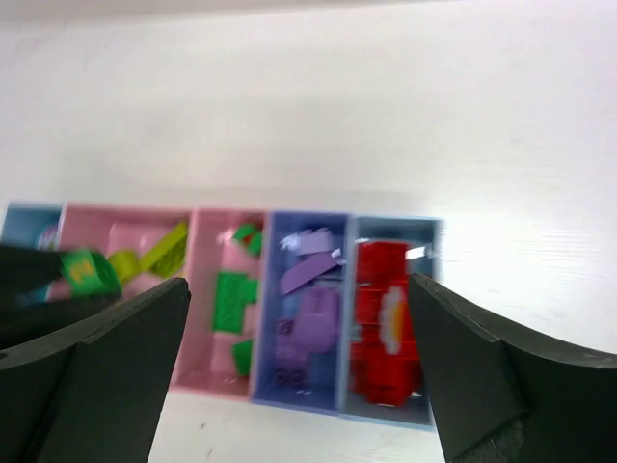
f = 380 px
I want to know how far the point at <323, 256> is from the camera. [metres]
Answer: 0.364 metres
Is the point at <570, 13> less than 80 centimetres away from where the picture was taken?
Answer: yes
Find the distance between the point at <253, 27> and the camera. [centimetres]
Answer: 46.7 centimetres
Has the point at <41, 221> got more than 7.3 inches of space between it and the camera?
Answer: yes
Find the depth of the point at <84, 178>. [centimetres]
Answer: 47.9 centimetres
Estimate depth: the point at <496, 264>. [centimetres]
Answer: 36.6 centimetres
